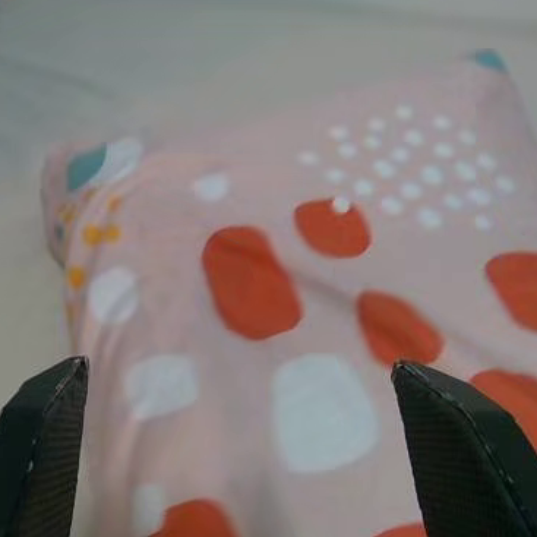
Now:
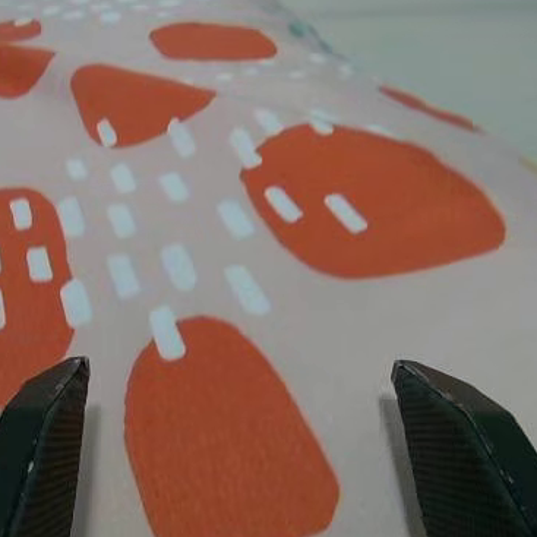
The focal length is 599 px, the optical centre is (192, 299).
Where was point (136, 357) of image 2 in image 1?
out of view
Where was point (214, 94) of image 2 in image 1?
out of view
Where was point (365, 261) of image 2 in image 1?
out of view
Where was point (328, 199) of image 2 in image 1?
out of view
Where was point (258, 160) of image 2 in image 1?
out of view
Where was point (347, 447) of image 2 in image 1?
out of view
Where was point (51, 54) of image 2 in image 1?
[428, 322]
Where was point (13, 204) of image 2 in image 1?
out of view
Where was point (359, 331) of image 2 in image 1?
out of view
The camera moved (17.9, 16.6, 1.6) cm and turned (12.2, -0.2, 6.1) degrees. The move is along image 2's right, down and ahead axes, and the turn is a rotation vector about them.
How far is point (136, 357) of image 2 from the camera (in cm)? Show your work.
Match in image 1: out of view, so can't triangulate
Estimated depth ≈ 14.2 cm
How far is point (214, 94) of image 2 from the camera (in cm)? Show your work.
Match in image 1: out of view, so can't triangulate
Estimated depth ≈ 22.0 cm
